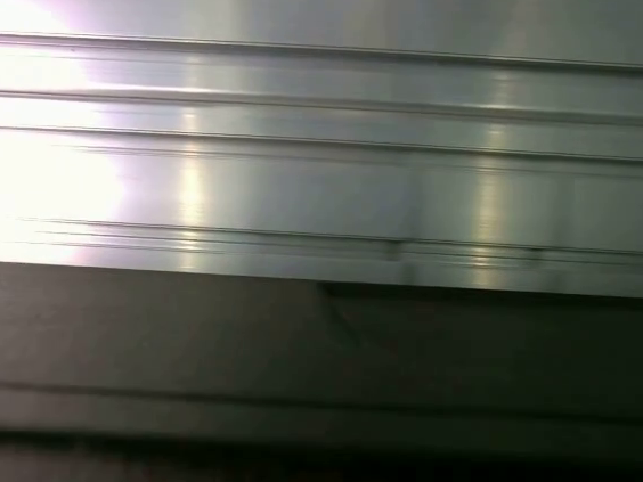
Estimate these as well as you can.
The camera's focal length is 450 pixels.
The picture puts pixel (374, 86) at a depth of 210 millimetres.
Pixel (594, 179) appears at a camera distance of 220 millimetres.
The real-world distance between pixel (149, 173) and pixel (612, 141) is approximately 219 millimetres.
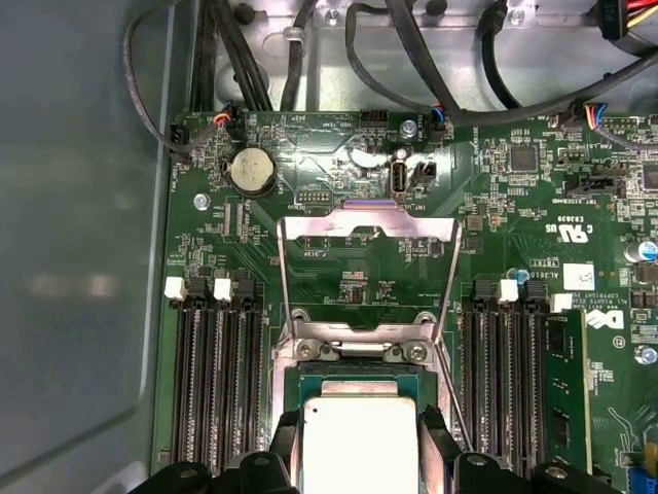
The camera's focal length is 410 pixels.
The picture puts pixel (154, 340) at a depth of 178 millimetres.
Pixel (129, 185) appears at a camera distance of 161 millimetres.
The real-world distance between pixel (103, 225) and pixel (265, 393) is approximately 94 millimetres.
